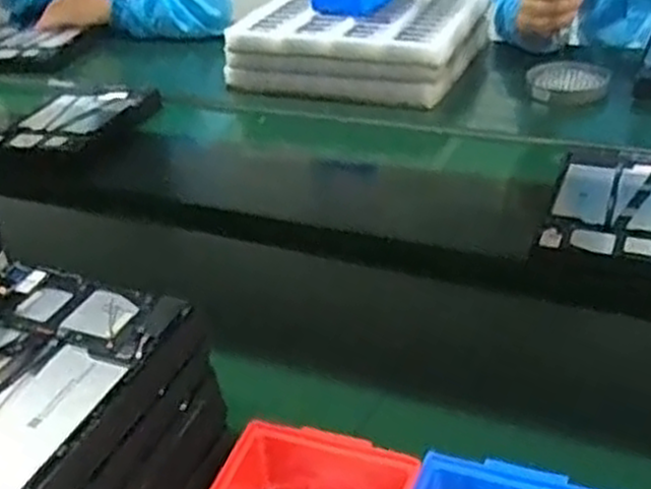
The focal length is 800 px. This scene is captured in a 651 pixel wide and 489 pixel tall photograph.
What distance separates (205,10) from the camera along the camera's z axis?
1.46 meters

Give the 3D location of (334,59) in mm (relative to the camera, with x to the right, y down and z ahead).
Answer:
(13, -264, 1163)

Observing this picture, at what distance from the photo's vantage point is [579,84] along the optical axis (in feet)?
3.73

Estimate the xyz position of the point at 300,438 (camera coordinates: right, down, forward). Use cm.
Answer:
(-1.7, 12.6, 51.9)

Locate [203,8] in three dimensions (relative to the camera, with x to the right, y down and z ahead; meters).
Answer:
(-0.218, -0.420, 1.457)

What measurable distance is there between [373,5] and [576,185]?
50.1 centimetres

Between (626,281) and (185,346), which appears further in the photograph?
(626,281)

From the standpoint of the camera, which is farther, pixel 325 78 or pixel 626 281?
pixel 325 78

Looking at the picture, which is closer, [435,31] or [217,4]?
[435,31]

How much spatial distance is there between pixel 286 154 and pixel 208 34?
0.33 metres

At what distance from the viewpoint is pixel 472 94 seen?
4.272ft

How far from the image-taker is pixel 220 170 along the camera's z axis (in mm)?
1734

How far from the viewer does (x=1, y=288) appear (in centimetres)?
54.3

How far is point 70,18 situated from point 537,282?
43.81 inches

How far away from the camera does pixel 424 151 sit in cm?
122.8

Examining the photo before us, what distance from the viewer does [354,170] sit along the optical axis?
1.33 m

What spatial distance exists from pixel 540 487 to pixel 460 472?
0.05 metres

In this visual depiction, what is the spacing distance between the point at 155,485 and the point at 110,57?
3.780 feet

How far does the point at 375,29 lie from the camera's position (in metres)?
1.18

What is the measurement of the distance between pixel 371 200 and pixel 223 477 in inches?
36.35

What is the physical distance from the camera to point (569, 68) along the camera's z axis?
1.17m

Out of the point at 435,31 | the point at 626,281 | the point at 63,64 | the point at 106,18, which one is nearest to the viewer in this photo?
the point at 626,281

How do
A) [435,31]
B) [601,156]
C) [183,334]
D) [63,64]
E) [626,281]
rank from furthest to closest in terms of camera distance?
[63,64] → [435,31] → [601,156] → [626,281] → [183,334]
